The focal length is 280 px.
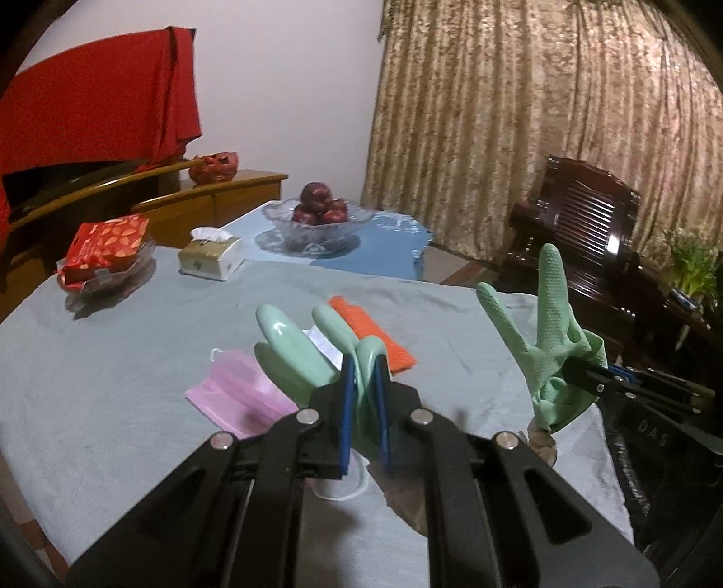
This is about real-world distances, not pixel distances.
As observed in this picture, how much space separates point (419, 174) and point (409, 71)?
100.2cm

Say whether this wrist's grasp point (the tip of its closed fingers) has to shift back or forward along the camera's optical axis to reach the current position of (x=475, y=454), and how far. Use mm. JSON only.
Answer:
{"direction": "back", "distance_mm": 65}

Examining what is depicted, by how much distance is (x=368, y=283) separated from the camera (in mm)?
489

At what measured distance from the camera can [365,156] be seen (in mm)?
2387

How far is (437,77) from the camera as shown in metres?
1.704

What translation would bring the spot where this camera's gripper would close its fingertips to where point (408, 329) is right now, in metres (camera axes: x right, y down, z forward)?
(0.065, 0.013, 0.281)

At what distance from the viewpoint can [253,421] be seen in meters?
0.250

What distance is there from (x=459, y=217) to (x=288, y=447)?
7.549 ft

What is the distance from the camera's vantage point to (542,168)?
1.515 m

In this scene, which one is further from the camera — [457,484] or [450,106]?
[450,106]

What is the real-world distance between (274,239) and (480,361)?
22.69 inches

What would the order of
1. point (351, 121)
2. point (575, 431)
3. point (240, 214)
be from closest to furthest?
point (575, 431) → point (240, 214) → point (351, 121)

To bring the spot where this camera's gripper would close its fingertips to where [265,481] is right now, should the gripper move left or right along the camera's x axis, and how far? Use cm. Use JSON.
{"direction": "left", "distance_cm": 2.2}

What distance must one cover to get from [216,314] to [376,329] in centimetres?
25.5

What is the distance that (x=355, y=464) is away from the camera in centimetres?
22.6

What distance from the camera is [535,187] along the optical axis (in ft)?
5.257

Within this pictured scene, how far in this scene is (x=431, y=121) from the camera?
6.293 ft

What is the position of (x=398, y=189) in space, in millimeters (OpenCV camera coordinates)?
(298, -957, 2349)

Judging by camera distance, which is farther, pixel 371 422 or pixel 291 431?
pixel 371 422

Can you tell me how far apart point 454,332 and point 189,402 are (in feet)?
1.237

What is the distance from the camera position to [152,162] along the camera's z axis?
0.769 metres

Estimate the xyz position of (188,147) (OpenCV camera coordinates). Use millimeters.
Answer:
(-990, -836, 1159)

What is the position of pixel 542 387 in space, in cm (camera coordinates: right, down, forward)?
(12.3, 6.3, 15.8)

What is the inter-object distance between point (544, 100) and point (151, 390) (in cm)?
237.9

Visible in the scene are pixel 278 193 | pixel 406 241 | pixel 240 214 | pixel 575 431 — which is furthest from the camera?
pixel 278 193

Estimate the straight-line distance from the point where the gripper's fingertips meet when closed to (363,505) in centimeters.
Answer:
15.6

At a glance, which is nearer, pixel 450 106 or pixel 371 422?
pixel 371 422
